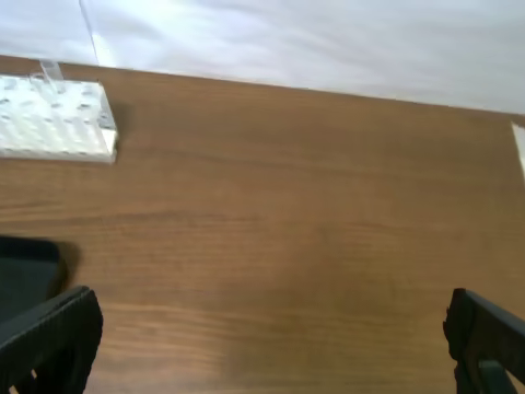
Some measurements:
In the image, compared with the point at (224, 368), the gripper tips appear higher.
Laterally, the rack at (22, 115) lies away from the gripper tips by 0.288 meters to the left.
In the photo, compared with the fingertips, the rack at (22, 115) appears higher.
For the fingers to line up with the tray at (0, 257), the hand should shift 0.300 meters to the left.
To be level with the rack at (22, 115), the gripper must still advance 0.322 meters.
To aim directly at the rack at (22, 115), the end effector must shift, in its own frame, down.
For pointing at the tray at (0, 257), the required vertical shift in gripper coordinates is down.
